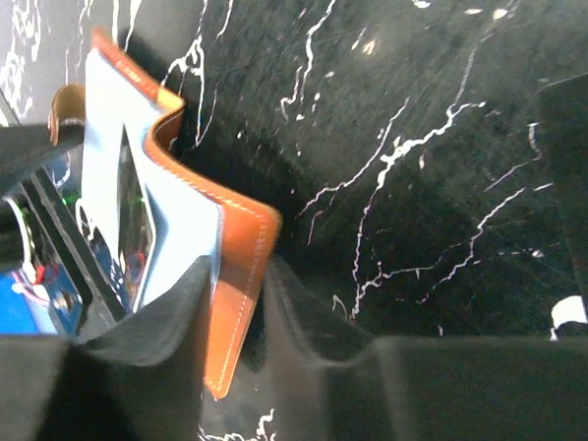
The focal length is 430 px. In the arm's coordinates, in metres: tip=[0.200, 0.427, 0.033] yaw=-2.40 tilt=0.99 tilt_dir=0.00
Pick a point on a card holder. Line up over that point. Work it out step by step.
Card holder: at (251, 228)
Where the gripper would land: (237, 263)
Offset right in the image ≈ 0.012 m
Offset up in the image ≈ 0.018 m
Image right, in the arm's axes = (cos(yaw), sin(yaw)) = (cos(-2.40), sin(-2.40)) = (-0.737, -0.675)
Image up, in the arm's axes = (-sin(yaw), cos(yaw)) = (0.675, -0.737)
Move = offset right * image right + offset up * image up = 0.012 * (-0.737, -0.675) + 0.018 * (0.675, -0.737) = (0.003, -0.021) m
New position = tip + move = (0.200, 0.427) + (0.003, -0.021) = (0.203, 0.406) m
Length of the move = sqrt(0.003^2 + (-0.021)^2) = 0.021 m
Lined up to begin with (within 0.02 m)? 0.021 >= 0.02, so no
